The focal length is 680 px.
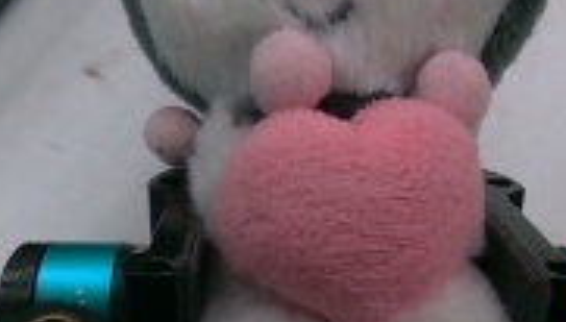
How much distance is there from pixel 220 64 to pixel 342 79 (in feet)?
0.054

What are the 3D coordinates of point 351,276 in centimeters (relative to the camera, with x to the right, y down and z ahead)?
(0.8, 1.3, 7.7)

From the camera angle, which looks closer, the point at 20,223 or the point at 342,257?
the point at 342,257

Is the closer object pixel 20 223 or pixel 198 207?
pixel 198 207

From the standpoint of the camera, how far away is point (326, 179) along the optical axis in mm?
77

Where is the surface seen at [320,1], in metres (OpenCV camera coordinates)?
(0.005, -0.020, 0.087)

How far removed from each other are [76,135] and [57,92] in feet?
0.056

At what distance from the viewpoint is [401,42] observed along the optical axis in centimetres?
9.0

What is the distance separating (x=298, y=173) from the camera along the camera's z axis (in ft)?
0.253

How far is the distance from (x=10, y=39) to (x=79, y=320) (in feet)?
0.562

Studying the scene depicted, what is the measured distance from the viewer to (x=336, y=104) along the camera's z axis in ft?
0.298

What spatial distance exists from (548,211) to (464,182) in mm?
127

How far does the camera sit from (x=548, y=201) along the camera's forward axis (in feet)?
0.646

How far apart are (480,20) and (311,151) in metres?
0.032

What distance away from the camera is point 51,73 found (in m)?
0.216

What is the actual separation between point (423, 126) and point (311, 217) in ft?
0.057

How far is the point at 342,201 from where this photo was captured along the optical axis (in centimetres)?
7.6

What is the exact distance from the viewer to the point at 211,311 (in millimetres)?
84

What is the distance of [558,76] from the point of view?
0.695 feet

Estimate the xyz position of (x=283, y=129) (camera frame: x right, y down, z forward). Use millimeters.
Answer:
(0, -4, 80)

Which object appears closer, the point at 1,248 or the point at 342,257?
the point at 342,257
